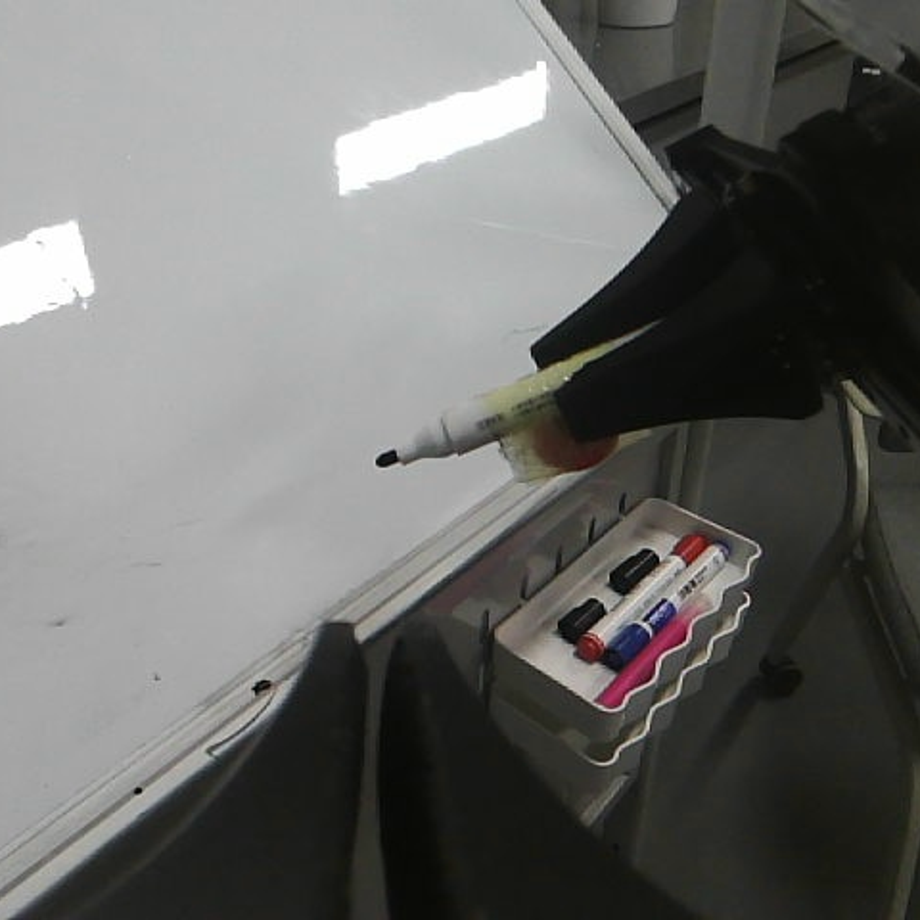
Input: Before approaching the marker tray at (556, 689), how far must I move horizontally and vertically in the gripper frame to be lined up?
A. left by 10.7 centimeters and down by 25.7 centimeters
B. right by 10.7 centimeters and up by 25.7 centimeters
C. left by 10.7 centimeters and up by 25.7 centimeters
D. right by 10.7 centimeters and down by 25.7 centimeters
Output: D
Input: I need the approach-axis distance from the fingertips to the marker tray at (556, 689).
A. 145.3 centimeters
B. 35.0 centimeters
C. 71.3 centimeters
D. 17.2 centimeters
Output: B
